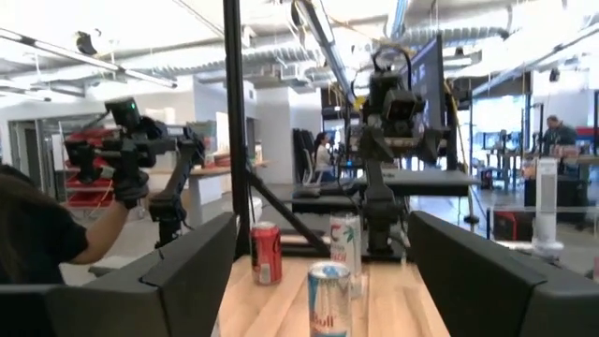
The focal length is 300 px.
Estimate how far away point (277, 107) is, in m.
5.100
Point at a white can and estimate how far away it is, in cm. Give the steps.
Pixel: (343, 233)
Edges: (332, 255), (361, 254)
Size in the image = √((361 - 332)² + (255 - 254)²) = 29 px
Physical size ≈ 5.5 cm
Depth = focal length · physical size / size in the image = 300 · 5.5 / 29 = 56.9 cm
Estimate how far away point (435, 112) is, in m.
1.027
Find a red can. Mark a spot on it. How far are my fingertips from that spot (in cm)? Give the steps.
Where the fingertips would meet: pixel (326, 222), depth ≈ 10.9 cm
Red can: pixel (267, 271), depth ≈ 61.0 cm
Forward = object depth - fingertip depth = 61.0 - 10.9 = 50.1 cm
Right of the fingertips ≈ -7.1 cm
Down from the fingertips ≈ 18.3 cm
Total distance = √(forward² + right² + down²) = √(50.1² + (-7.1)² + 18.3²) = 53.8 cm
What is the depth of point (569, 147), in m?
3.885
